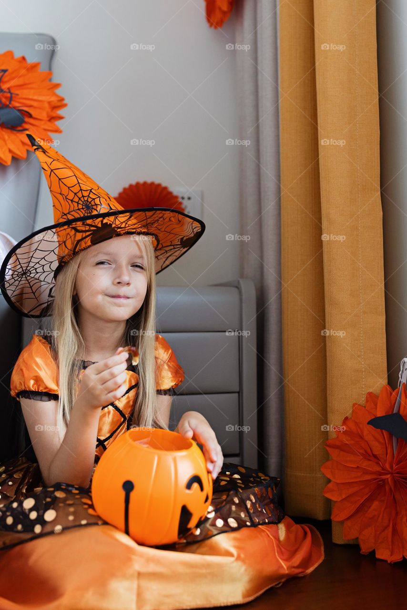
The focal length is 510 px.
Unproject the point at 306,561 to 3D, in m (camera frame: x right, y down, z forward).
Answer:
(0.17, 0.43, 0.85)

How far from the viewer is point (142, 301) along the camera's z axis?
1038 millimetres

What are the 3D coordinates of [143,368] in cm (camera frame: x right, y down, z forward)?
(-13, 13, 106)

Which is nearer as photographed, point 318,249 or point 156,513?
point 156,513

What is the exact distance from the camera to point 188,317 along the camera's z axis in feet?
3.99

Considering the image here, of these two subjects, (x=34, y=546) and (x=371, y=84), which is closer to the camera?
(x=34, y=546)

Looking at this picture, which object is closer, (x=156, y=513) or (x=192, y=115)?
(x=156, y=513)

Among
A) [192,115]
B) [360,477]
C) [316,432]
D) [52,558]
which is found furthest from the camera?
[192,115]

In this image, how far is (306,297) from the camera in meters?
1.16

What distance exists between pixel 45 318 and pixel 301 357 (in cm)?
59

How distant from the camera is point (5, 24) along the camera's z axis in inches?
61.1

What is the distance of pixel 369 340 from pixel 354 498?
305mm

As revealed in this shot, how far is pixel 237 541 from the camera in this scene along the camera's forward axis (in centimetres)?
76

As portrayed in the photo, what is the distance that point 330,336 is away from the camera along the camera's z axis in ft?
3.41

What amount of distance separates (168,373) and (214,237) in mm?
649

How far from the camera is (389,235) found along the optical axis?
1115mm

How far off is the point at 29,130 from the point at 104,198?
653 millimetres

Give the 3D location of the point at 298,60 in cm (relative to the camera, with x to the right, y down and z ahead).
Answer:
(22, -57, 118)

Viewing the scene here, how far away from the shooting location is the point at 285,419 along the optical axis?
119 centimetres

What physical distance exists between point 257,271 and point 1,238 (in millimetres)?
685

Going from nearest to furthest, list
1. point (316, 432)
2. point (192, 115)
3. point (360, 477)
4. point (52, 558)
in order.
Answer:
point (52, 558) → point (360, 477) → point (316, 432) → point (192, 115)

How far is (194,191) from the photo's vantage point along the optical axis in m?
1.60

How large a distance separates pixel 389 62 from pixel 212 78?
2.23 feet
